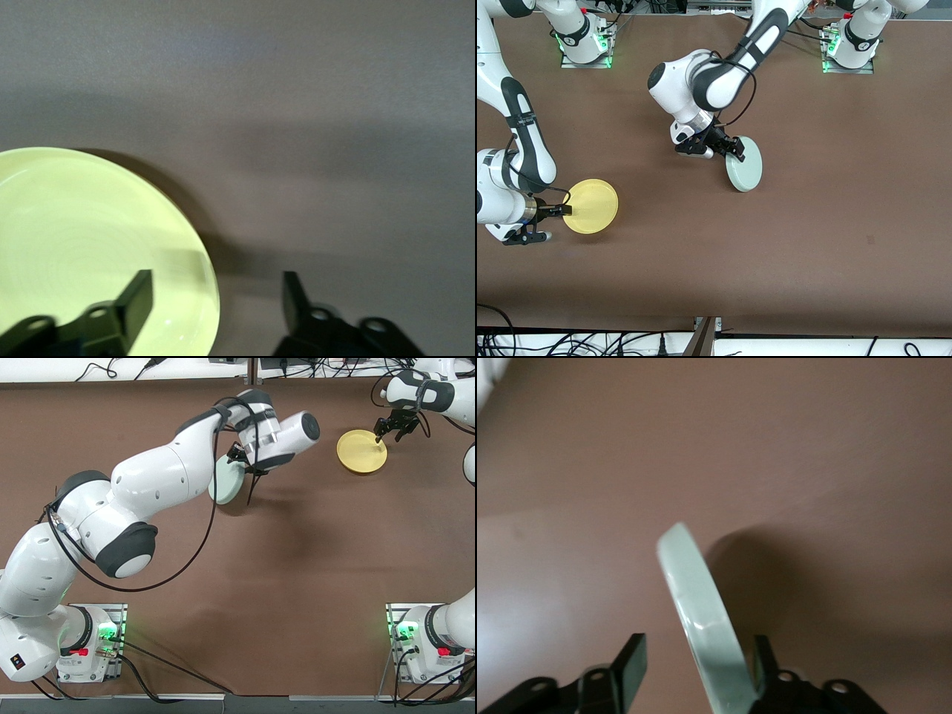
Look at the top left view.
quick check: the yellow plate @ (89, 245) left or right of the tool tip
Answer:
Left.
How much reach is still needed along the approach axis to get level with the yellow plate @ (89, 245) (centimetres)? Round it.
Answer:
2 cm.
